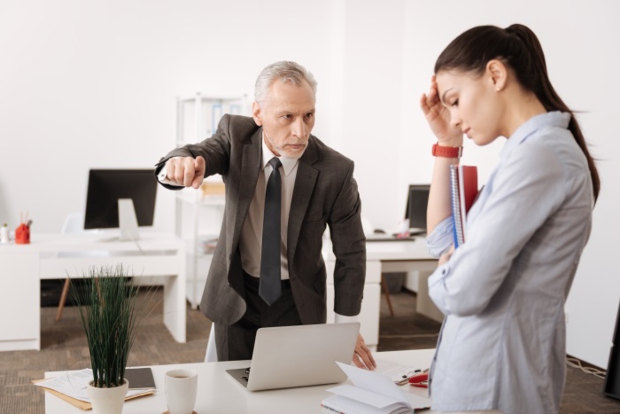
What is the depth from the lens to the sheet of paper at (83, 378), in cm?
350.2
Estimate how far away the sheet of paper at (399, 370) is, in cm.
376.8
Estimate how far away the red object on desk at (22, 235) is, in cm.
695.6
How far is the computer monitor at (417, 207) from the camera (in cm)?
793.7
